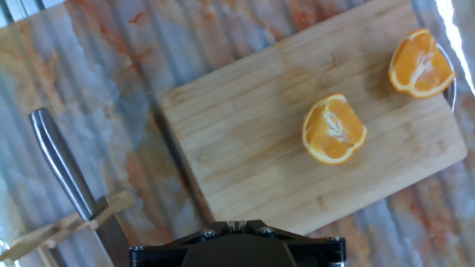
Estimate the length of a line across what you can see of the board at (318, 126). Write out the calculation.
Real size ≈ 23.5 cm
Endpoints: (280, 42), (356, 210)
Size in the image = √((356 - 280)² + (210 - 42)²) = 184 px
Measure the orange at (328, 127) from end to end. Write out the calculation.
Real size ≈ 7.4 cm
Endpoints: (313, 105), (349, 157)
Size in the image = √((349 - 313)² + (157 - 105)²) = 63 px
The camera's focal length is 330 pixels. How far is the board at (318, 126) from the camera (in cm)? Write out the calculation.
Depth = focal length × real size / size in the image = 330 × 23.5 / 184 = 42.1 cm
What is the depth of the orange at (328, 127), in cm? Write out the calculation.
Depth = focal length × real size / size in the image = 330 × 7.4 / 63 = 38.8 cm
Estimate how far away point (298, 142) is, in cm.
42.3
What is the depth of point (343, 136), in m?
0.388
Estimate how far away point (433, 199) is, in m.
0.460
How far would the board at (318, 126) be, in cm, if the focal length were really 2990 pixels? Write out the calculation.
Depth = focal length × real size / size in the image = 2990 × 23.5 / 184 = 381.9 cm
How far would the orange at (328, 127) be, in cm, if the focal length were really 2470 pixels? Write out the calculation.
Depth = focal length × real size / size in the image = 2470 × 7.4 / 63 = 290.1 cm
